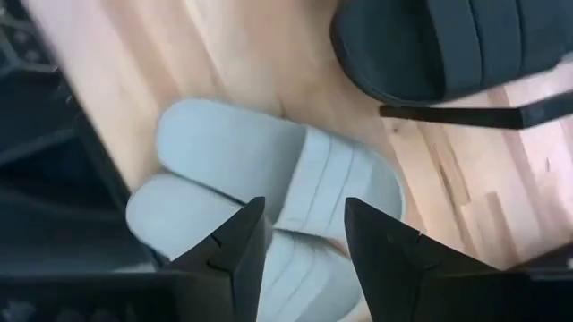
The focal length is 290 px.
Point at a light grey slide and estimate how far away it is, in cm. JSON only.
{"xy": [253, 155], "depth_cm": 27.6}
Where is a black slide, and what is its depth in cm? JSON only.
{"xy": [426, 50], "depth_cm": 21.1}
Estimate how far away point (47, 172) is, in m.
0.30
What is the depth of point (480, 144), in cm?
30.9
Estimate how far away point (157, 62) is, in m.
0.29
